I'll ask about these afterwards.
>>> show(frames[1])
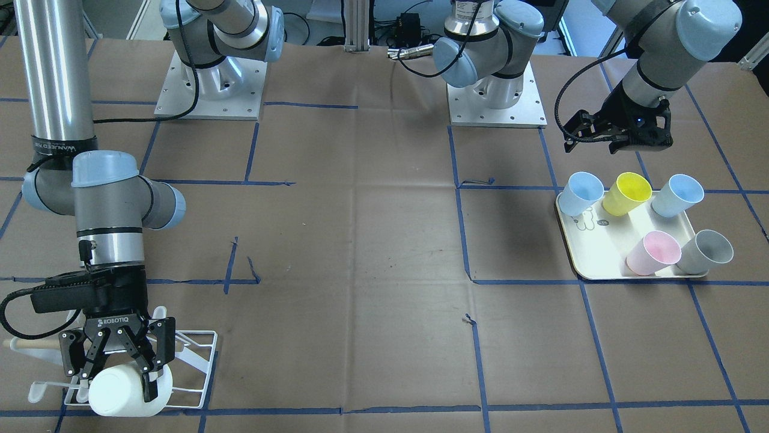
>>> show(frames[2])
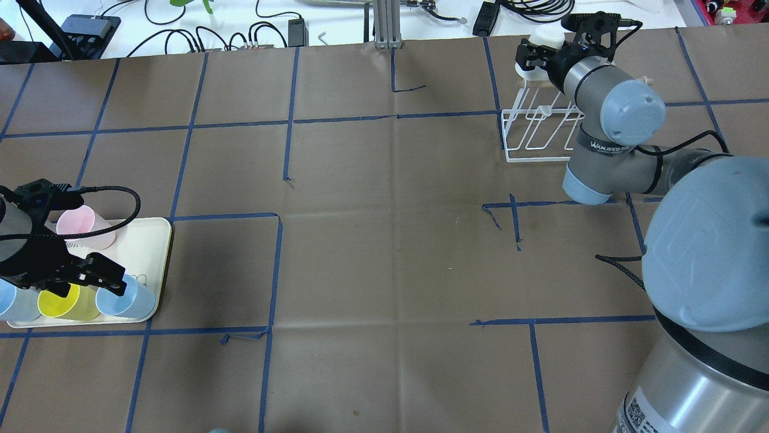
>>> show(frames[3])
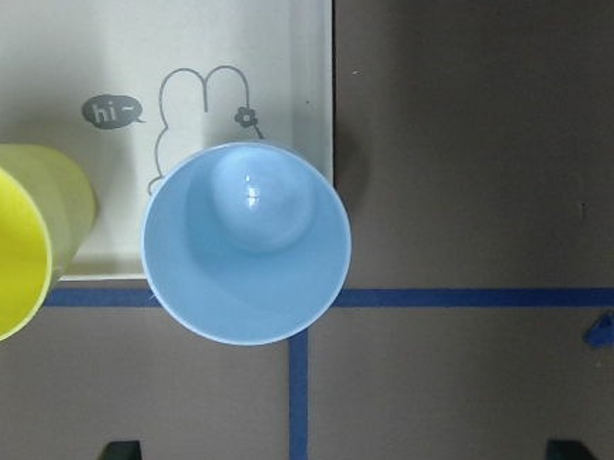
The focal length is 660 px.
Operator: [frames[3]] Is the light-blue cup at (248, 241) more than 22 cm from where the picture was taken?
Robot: yes
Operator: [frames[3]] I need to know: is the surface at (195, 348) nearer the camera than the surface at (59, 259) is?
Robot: no
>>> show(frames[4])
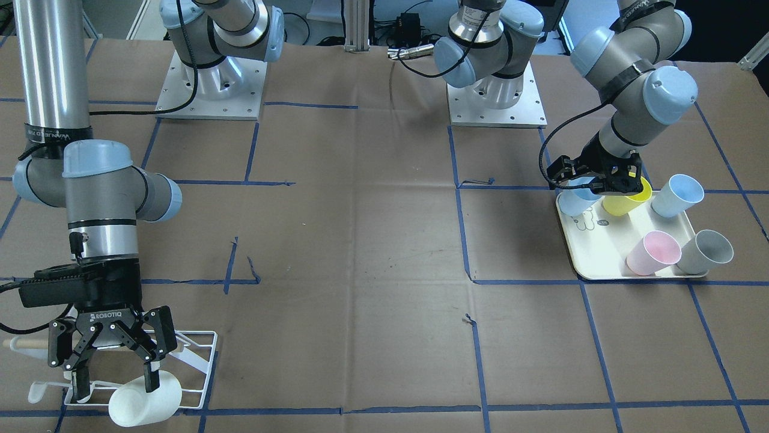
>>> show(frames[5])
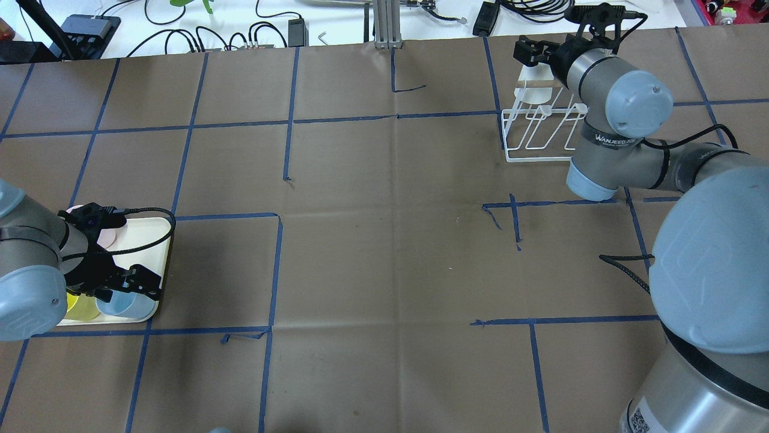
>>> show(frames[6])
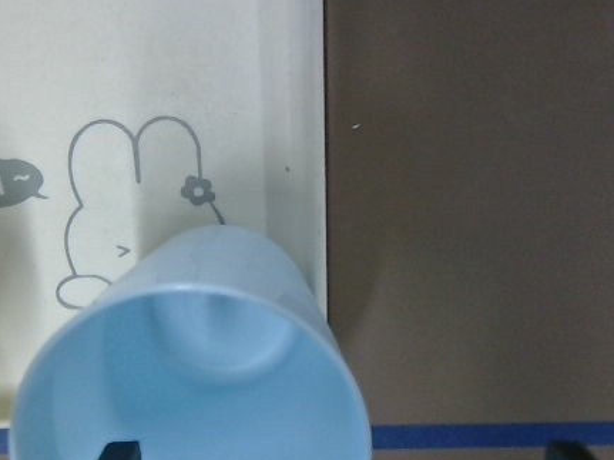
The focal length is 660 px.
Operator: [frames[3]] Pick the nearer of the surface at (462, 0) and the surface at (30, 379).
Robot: surface at (462, 0)
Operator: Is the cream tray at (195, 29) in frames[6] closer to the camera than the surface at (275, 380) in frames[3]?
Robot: yes
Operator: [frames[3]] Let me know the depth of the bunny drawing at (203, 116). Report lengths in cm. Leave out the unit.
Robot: 31.0
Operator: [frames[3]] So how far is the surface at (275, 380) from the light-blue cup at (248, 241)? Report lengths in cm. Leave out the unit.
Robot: 7.9
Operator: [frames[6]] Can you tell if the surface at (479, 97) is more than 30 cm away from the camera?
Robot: no
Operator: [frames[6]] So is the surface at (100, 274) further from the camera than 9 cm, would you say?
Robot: yes
